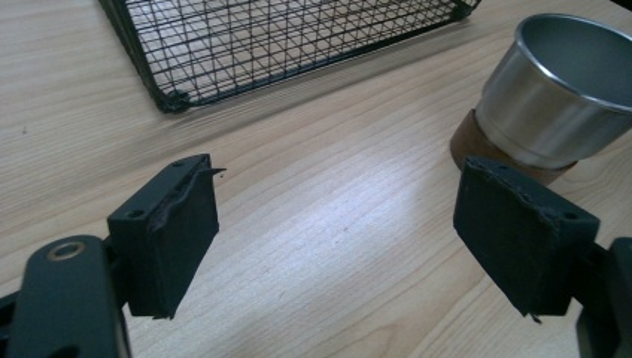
At what distance from the camera does point column 269, row 223 appear?
I'd say 17.9 centimeters.
Camera distance of point column 461, row 130?
I'd say 21.3 centimeters.
Of point column 346, row 140 and point column 139, row 221, which has the smaller depth?
Going with point column 139, row 221.
Tell me how far into the scene point column 362, row 78 sits, measured from the camera.
Depth: 26.0 centimeters.
What's the camera depth reading for point column 187, row 224?
Depth: 8.6 centimeters.
how far point column 269, row 223 from point column 346, row 140
Roughly 8.0 centimeters.
Is the camera more than 20 centimeters away from point column 464, row 33?
yes
Distance from point column 461, row 130 to point column 362, row 78?
Looks like 8.9 centimeters.
